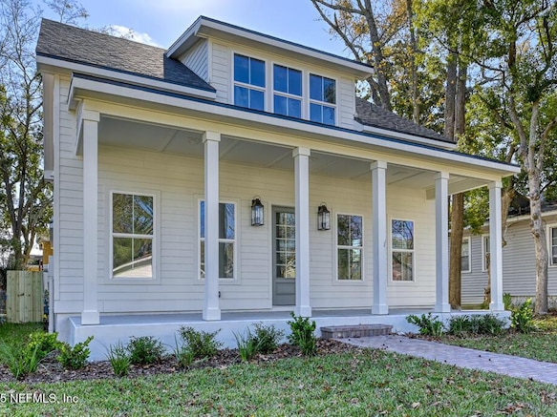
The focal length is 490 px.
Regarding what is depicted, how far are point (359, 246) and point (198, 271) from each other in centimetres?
390

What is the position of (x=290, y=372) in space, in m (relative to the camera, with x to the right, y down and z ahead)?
(0.14, 1.81, 5.43)

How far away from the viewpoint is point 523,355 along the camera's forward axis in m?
6.67

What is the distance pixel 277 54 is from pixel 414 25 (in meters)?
5.72

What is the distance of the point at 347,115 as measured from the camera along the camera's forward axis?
10857mm

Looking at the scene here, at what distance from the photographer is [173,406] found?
4094mm

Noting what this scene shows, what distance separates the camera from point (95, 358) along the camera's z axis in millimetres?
6218

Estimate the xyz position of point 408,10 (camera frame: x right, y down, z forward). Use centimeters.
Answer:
(447, -681, 1701)

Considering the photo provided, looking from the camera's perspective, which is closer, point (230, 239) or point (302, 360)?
point (302, 360)

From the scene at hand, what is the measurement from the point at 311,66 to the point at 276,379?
717cm

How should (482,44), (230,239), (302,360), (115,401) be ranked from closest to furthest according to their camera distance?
(115,401)
(302,360)
(230,239)
(482,44)

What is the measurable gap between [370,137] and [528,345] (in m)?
4.13

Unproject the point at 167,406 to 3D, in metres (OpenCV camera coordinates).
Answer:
(-0.92, 1.64, 4.07)

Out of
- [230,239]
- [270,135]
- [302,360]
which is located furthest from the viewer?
[230,239]

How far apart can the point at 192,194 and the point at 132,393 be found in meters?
5.10

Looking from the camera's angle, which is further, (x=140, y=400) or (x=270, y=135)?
(x=270, y=135)

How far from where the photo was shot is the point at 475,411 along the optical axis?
12.8ft

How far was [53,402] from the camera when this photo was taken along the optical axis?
4.20m

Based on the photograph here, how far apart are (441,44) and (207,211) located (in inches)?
378

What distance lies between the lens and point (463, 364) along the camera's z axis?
5.90 m

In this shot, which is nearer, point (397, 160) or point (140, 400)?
point (140, 400)

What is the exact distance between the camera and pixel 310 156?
28.8ft

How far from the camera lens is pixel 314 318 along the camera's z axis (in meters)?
8.15
